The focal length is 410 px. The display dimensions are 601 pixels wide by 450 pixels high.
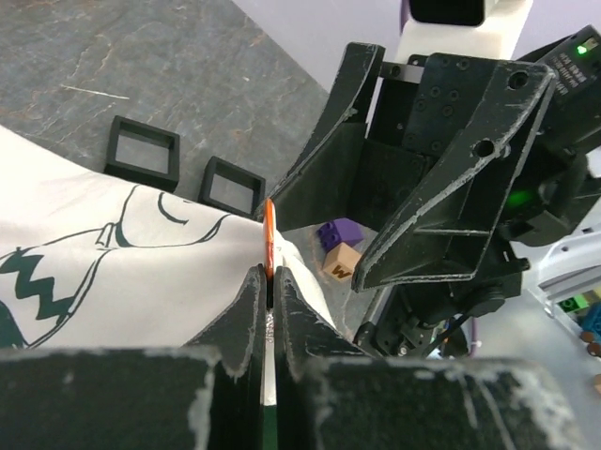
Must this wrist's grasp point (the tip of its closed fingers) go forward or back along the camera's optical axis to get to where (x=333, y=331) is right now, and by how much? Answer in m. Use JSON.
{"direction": "back", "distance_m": 0.060}

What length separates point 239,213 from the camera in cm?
41.8

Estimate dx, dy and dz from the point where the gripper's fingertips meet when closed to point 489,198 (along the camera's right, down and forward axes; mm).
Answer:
(99, -32, 46)

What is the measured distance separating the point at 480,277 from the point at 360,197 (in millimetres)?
233

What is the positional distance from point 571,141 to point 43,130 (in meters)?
0.42

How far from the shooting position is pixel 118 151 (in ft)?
1.31

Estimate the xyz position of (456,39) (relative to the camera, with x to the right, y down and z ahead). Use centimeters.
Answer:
(8.0, -9.6, 21.4)

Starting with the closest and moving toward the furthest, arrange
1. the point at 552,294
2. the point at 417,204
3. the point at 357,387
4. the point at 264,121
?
the point at 357,387
the point at 417,204
the point at 264,121
the point at 552,294

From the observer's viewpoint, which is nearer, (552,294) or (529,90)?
(529,90)

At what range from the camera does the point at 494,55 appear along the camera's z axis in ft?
0.67

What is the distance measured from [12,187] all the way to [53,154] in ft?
0.16

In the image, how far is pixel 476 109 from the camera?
19.9 cm

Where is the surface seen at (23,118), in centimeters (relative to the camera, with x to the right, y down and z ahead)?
(-25.7, -9.9, 36.0)

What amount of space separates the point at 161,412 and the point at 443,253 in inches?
7.54

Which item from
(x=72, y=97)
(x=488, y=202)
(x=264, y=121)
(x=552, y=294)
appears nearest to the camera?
(x=488, y=202)

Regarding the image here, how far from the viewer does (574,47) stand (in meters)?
0.24

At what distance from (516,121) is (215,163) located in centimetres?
32.4

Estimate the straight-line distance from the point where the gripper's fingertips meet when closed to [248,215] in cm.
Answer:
27.9

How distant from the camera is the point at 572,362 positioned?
69.2 cm

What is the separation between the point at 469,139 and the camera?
0.18 meters

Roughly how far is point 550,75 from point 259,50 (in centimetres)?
55.8

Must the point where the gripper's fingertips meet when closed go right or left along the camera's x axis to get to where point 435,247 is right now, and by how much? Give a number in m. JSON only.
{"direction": "right", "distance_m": 0.074}

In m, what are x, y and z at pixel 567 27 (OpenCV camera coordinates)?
(0.353, -0.262, 0.556)

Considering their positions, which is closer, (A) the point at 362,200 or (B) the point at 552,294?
(A) the point at 362,200

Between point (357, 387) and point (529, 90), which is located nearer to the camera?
point (357, 387)

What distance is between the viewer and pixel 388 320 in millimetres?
482

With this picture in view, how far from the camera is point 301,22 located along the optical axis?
691mm
